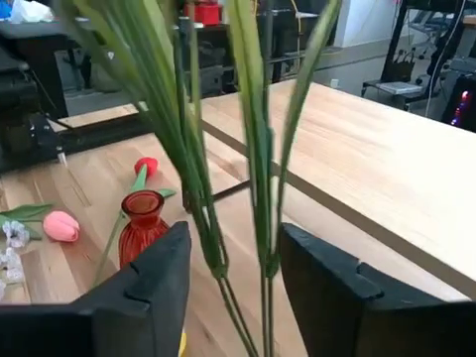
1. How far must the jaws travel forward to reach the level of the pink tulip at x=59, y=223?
Looks like 0.246 m.
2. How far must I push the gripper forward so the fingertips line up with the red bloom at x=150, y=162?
Estimated 0.397 m.
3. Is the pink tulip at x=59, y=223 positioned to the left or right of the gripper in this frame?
For the pink tulip at x=59, y=223, it's left.
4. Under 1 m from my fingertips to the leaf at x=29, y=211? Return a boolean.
true
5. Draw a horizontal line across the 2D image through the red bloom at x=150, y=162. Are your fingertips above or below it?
In the 2D image, the fingertips are below the red bloom at x=150, y=162.
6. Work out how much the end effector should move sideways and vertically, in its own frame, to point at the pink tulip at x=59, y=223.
It's 0.190 m to the left and 0.130 m down.
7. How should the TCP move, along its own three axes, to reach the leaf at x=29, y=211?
In gripper coordinates, the offset from the fingertips to the leaf at x=29, y=211 is 0.259 m to the left, 0.142 m down and 0.302 m forward.
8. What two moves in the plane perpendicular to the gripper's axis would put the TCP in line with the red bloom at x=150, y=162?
In the gripper's frame, pointing the fingers straight at the red bloom at x=150, y=162 calls for a shift of 0.105 m to the left and 0.100 m down.
